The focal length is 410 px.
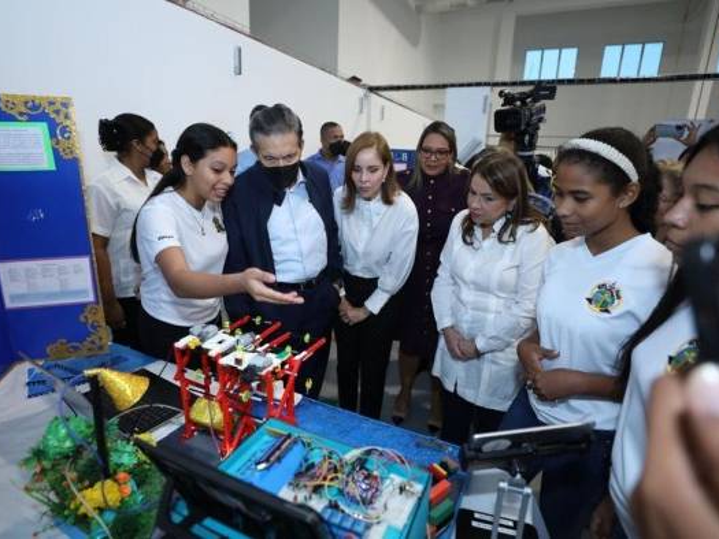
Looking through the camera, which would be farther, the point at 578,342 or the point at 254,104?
the point at 254,104

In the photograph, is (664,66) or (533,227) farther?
(664,66)

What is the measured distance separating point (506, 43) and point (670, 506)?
11021mm

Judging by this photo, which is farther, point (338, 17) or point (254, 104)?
point (338, 17)

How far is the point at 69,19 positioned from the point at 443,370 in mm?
2449

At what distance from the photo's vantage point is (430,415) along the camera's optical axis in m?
2.47

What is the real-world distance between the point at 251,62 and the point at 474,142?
7.07 feet

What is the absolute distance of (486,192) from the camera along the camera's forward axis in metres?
1.53

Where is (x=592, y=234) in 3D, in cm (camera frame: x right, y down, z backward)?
(66, -10, -116)

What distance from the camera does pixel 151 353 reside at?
1657mm

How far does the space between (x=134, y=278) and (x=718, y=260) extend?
91.1 inches

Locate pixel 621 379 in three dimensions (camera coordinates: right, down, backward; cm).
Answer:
(65, 28, -103)

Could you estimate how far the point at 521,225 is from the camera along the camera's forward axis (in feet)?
5.06

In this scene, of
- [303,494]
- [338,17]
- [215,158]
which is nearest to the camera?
[303,494]

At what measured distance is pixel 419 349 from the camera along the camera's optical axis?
220 centimetres

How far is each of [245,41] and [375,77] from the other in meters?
4.27

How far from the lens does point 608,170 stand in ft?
3.63

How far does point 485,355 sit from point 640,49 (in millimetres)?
10530

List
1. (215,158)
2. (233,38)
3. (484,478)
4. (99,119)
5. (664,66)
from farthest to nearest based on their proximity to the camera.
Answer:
(664,66) > (233,38) > (99,119) > (215,158) > (484,478)

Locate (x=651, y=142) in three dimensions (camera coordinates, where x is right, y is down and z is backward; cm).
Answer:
(180, -78, -254)

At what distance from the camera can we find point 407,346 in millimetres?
2234

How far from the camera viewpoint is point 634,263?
106 cm

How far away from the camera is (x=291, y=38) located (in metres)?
6.01
